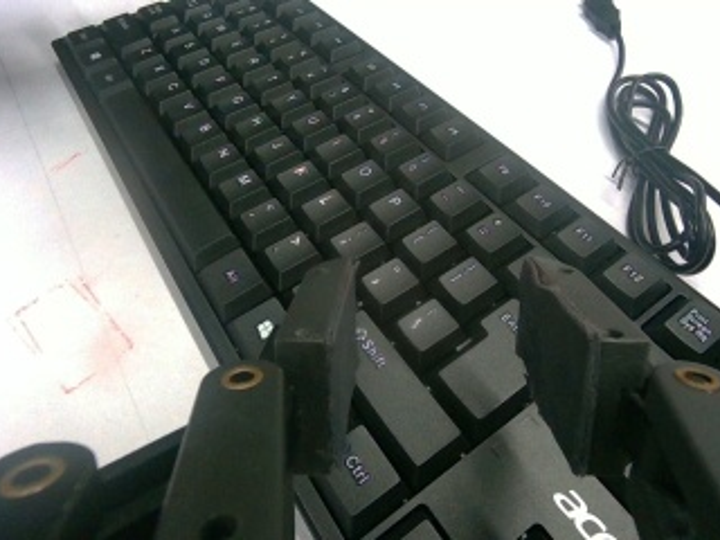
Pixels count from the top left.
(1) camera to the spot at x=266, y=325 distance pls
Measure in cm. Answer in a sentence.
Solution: The spot at x=266, y=325 appears at a camera distance of 14.5 centimetres.
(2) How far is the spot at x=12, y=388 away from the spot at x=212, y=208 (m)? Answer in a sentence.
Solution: The 3D distance between the spot at x=12, y=388 and the spot at x=212, y=208 comes to 0.084 metres.
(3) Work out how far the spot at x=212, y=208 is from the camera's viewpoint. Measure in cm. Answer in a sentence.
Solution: The spot at x=212, y=208 is at a depth of 17.6 centimetres.
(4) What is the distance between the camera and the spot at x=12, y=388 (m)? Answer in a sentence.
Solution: The camera sees the spot at x=12, y=388 at a depth of 0.161 metres.
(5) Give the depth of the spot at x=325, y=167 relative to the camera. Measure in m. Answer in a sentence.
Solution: The camera sees the spot at x=325, y=167 at a depth of 0.184 metres.
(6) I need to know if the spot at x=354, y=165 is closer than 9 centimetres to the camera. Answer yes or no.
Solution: No.
